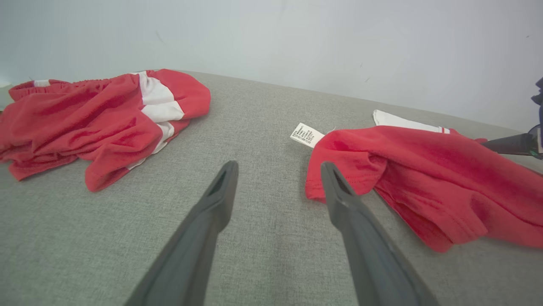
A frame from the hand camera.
the depth at pixel (56, 287)? (in inches)
5.1
For this image, is the camera closer to pixel (348, 92) or not, when compared with pixel (69, 291)? Yes or no?
no
Determine whether pixel (480, 174) is positioned farther from the camera than pixel (303, 257). Yes or no?
yes
Work out how far pixel (74, 166) is from the camera's viewpoint. (in inches)
7.8
From the camera, how far is pixel (471, 168)? (in inches)
7.4
